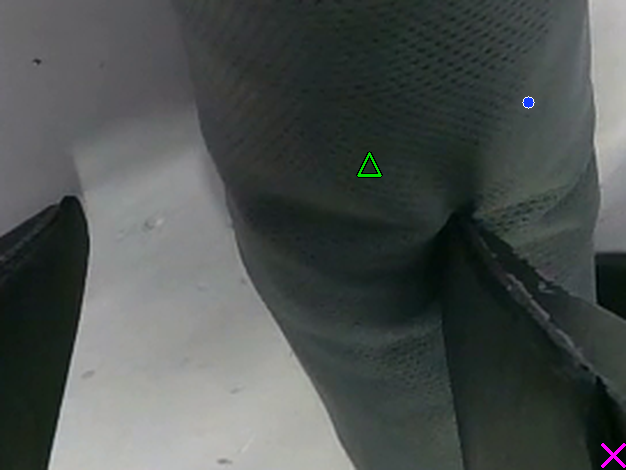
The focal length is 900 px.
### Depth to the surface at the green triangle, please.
~13.0 centimeters.

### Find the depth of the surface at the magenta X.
~7.1 centimeters.

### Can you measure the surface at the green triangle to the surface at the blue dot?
~2.5 centimeters.

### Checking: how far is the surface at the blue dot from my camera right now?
~13.0 centimeters.

